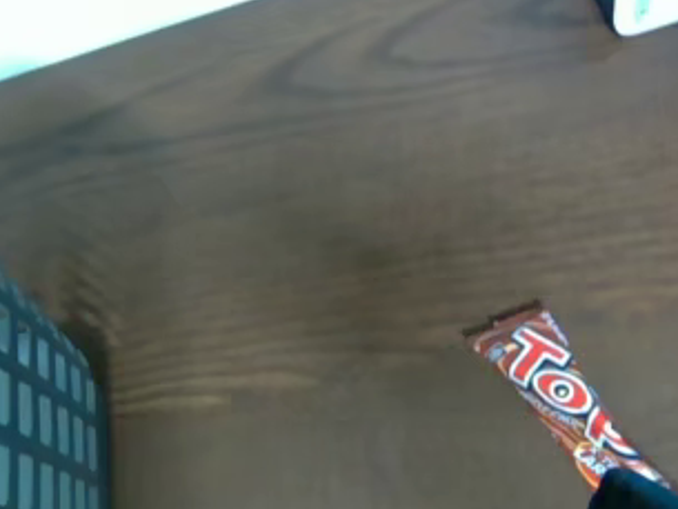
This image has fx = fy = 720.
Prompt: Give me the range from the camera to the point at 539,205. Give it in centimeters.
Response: 51 centimeters

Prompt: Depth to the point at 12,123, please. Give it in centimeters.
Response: 64 centimeters

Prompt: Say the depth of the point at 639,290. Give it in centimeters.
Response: 47 centimeters

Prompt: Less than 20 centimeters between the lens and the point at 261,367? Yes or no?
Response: No

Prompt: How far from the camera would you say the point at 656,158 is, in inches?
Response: 20 inches

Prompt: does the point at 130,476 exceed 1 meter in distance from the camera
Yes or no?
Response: No

